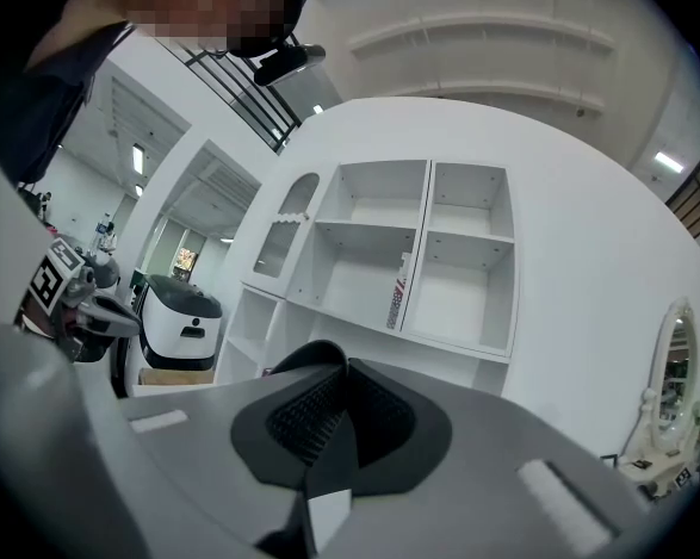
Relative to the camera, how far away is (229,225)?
3.879 m

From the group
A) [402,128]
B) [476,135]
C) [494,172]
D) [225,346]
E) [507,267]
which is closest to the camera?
[507,267]

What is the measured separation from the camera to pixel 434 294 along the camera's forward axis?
2.170ft

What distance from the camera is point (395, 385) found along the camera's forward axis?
0.073 meters

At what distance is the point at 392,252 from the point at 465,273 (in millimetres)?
305

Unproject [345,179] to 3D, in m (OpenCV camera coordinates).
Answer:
(-0.023, -0.485, 0.796)

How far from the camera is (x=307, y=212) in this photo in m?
0.682

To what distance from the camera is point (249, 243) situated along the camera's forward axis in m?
1.410

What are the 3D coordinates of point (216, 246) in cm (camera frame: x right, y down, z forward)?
(-452.0, -110.2, 519.1)

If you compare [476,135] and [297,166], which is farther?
[297,166]

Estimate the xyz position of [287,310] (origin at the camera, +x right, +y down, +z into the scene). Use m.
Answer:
(-0.227, 0.115, 0.635)

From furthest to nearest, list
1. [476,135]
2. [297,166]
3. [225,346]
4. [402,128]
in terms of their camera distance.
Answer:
[297,166], [402,128], [476,135], [225,346]

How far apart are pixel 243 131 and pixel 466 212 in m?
2.214

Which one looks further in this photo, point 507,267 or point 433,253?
point 433,253

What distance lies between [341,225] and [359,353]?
1.726 feet

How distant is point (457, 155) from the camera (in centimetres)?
77.7

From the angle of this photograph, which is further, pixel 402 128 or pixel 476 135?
pixel 402 128

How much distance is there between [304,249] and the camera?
2.143 feet

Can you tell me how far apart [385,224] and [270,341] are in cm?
55.5

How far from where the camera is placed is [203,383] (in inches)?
27.15

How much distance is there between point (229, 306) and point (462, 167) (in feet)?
5.513

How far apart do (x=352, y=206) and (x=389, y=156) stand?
1.512 ft

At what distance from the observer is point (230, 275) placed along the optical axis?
1411mm
